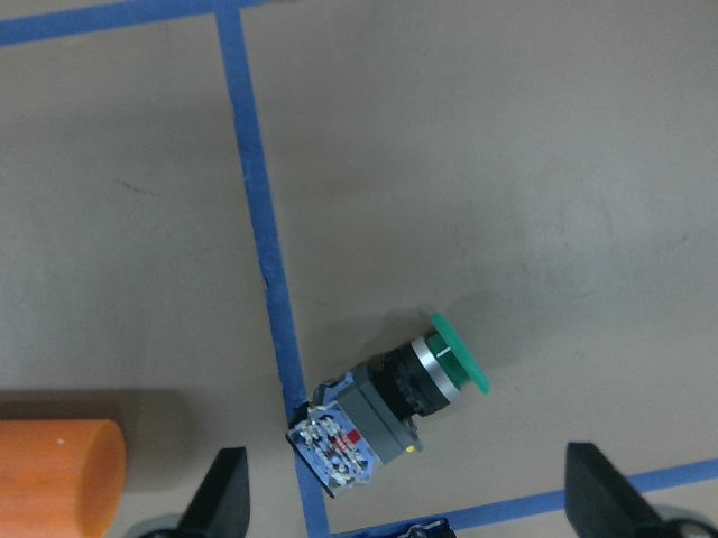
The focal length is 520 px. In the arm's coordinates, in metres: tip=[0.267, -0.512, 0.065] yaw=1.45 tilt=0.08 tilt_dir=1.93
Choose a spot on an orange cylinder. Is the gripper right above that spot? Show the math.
Orange cylinder: pixel (61, 465)
Where the gripper would land: (386, 407)
Offset right in the picture ≈ -0.119 m
Offset up in the picture ≈ -0.011 m
Picture right, in the arm's axes = (cos(yaw), sin(yaw)) = (cos(1.45), sin(1.45)) = (0.121, 0.993)
Picture up, in the arm's axes = (-sin(yaw), cos(yaw)) = (-0.993, 0.121)
Move = offset right × picture right + offset up × picture up = -0.119 × (0.121, 0.993) + (-0.011) × (-0.993, 0.121) = (-0.003, -0.119) m
Target = tip + move = (0.267, -0.512) + (-0.003, -0.119) = (0.264, -0.631) m
Length of the move = √((-0.003)² + (-0.119)²) = 0.119 m
Lined up (within 0.02 m)? 0.119 ≥ 0.02, so no
